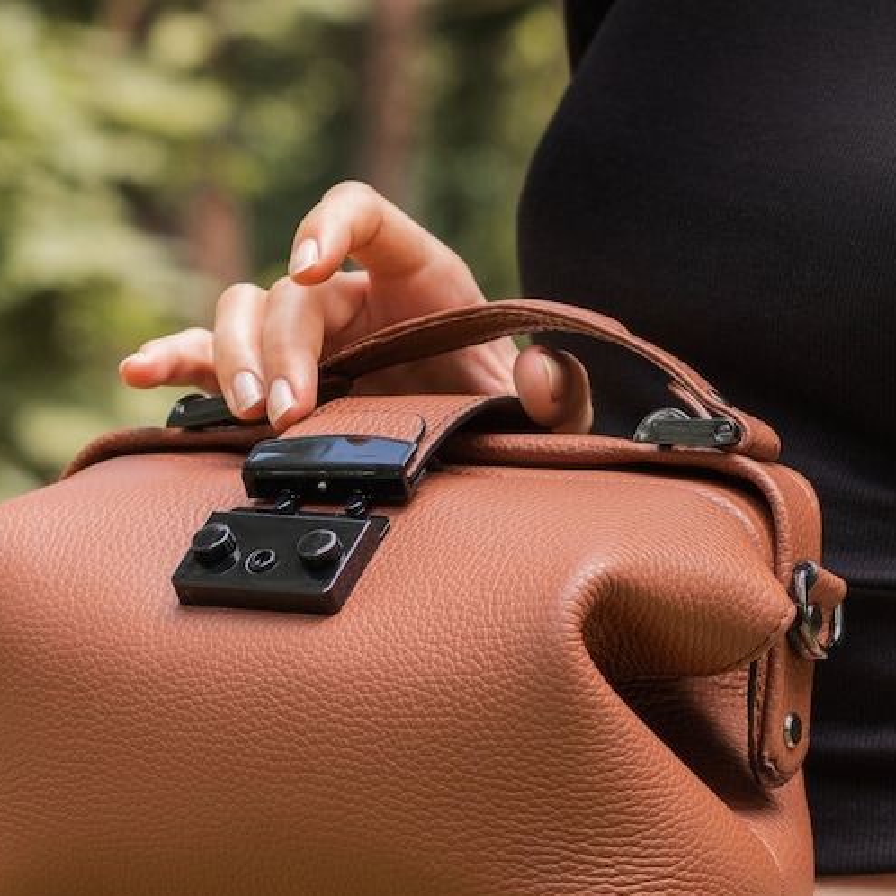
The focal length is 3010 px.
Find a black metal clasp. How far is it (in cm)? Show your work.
Location: (297, 531)
Opposite edges: (184, 605), (414, 441)
Apparent size = sqrt((414 - 184)^2 + (605 - 441)^2) = 282 px
True size ≈ 7.1 cm
Distance from the camera = focal length * true size / apparent size = 3010 * 7.1 / 282 = 75.8 cm
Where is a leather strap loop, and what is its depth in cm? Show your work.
Location: (537, 322)
Opposite edges: (335, 349), (772, 430)
Apparent size = sqrt((772 - 335)^2 + (430 - 349)^2) = 444 px
True size ≈ 11.9 cm
Distance from the camera = focal length * true size / apparent size = 3010 * 11.9 / 444 = 80.7 cm
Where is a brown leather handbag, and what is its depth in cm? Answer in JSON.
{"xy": [398, 675], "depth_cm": 72.6}
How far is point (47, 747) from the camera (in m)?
0.766
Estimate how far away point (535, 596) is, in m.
0.718
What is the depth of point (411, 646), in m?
0.727
